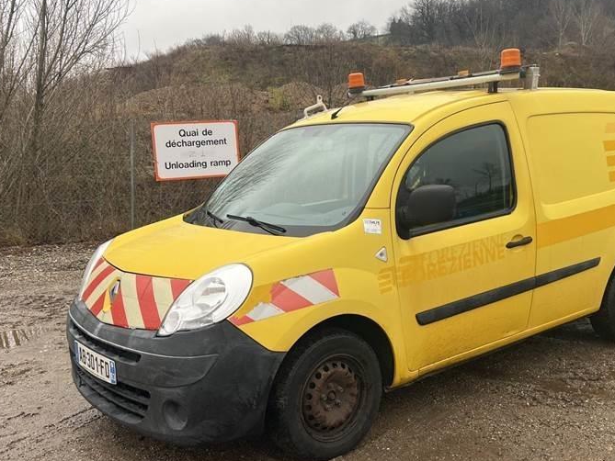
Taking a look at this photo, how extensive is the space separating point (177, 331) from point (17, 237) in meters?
8.35

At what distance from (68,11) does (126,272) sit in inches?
365

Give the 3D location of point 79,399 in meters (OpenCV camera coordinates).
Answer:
(-1.48, 1.11, 4.39)

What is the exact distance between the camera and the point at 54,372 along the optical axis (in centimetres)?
496

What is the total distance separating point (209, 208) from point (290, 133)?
797 mm

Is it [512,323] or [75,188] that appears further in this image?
[75,188]

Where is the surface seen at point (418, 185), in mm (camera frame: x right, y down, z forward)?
(630, -252, 3658)

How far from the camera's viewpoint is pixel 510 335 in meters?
4.10

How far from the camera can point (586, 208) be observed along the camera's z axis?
4.36 m

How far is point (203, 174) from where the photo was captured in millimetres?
10656

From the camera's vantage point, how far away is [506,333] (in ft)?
13.3

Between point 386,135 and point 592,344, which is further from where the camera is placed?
point 592,344

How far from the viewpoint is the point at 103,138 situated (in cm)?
1122

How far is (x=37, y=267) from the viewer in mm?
8940

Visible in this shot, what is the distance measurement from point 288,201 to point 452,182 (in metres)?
0.98

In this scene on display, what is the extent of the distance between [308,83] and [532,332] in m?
16.3

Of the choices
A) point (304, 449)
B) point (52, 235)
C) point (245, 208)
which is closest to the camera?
point (304, 449)

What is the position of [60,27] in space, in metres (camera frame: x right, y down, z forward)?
(-4.12, -3.41, 11.36)

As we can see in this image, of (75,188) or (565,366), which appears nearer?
(565,366)

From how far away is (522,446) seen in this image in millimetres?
3461

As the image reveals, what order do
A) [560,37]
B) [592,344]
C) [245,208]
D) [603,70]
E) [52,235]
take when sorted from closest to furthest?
[245,208] < [592,344] < [52,235] < [603,70] < [560,37]

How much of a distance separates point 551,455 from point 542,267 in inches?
49.3

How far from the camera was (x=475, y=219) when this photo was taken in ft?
12.6
